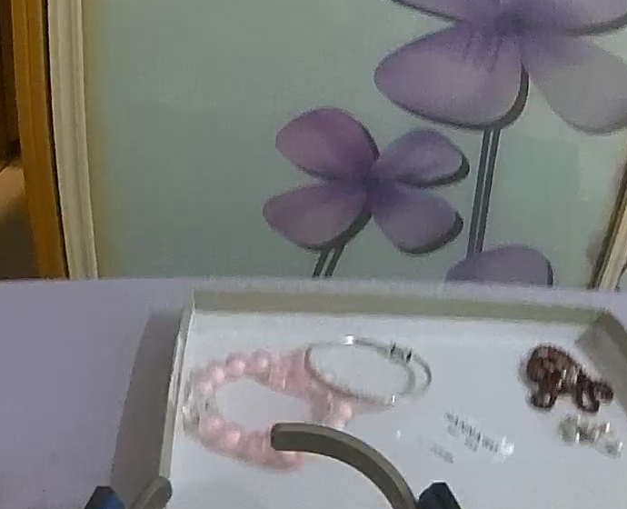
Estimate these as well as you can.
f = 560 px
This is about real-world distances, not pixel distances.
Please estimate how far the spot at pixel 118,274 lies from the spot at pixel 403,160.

approx. 42.0 cm

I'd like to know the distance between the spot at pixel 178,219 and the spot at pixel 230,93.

approx. 18.3 cm

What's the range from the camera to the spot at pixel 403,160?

approx. 73.9 cm

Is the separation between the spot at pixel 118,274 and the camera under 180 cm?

yes

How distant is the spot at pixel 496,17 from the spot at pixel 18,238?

approx. 213.8 cm

